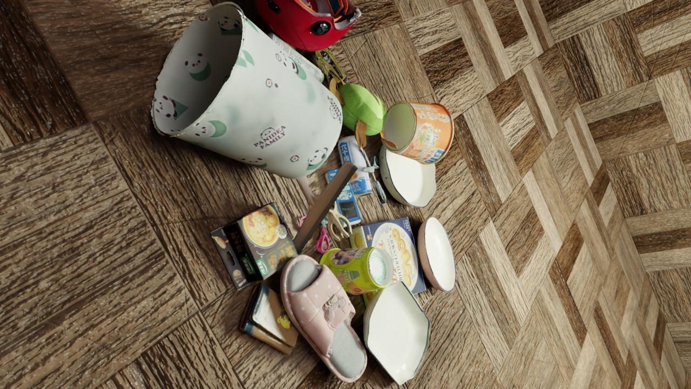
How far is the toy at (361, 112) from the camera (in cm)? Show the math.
Opposite edges: (333, 77), (374, 135)
True size across the line of sight ≈ 15.6 cm
Apparent size = √((374 − 333)² + (135 − 77)²) = 71 px
Focal length ≈ 500 px
Distance from the camera = focal length × true size ÷ apparent size = 500 × 15.6 ÷ 71 = 109.9 cm
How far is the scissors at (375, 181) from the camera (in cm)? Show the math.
Opposite edges: (360, 146), (384, 203)
True size across the line of sight ≈ 14.2 cm
Apparent size = √((384 − 360)² + (203 − 146)²) = 62 px
Distance from the camera = focal length × true size ÷ apparent size = 500 × 14.2 ÷ 62 = 114.5 cm
